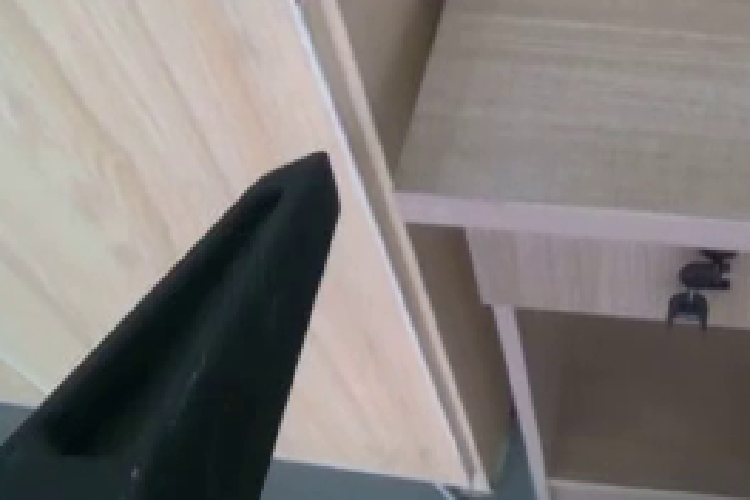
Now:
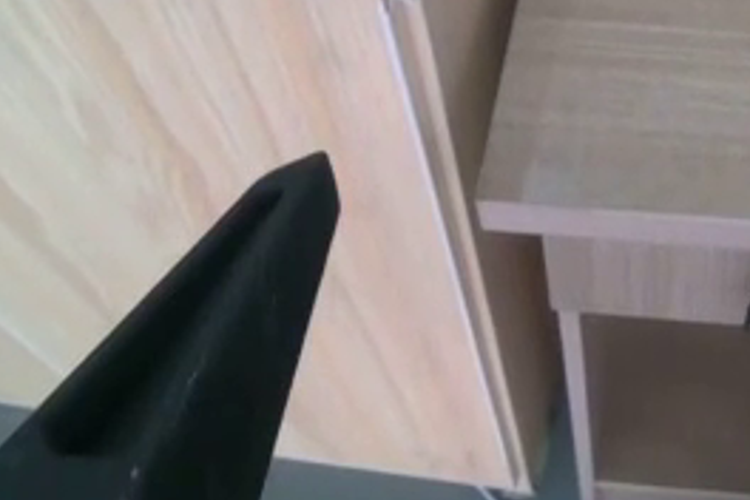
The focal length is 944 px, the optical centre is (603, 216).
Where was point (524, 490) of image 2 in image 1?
[481, 487]
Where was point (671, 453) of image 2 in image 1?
[626, 451]
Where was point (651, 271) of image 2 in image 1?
[575, 265]
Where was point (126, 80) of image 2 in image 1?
[51, 70]
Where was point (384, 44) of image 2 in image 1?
[298, 35]
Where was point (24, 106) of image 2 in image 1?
out of view
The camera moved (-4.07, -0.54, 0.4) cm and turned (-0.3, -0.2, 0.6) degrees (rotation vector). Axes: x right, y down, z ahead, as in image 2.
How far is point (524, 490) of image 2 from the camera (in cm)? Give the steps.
Match in image 1: (481, 487)
Lens distortion: small
Without the rotation = (481, 487) rotated by (0.3, 0.2, -0.6) degrees = (487, 483)
Disparity in x = 487 − 524 = -37 px
Pixels from centre = 487 − 603 = -116 px
Depth = (focal length × move right − pixels from centre × move ahead) ÷ disparity = (944 × (-4.07) − (-116) × 0.4) ÷ (-37) = (-3842.08 − (-46.4)) ÷ (-37) = -3795.68 ÷ (-37) = 102.6 cm
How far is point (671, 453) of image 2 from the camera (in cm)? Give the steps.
Match in image 1: (626, 451)
Lens distortion: small
Without the rotation = (626, 451) rotated by (0.3, 0.2, -0.6) degrees = (632, 446)
Disparity in x = 632 − 671 = -39 px
Pixels from centre = 632 − 603 = 29 px
Depth = (focal length × move right − pixels from centre × move ahead) ÷ disparity = (944 × (-4.07) − 29 × 0.4) ÷ (-39) = (-3842.08 − 11.6) ÷ (-39) = -3853.68 ÷ (-39) = 98.8 cm
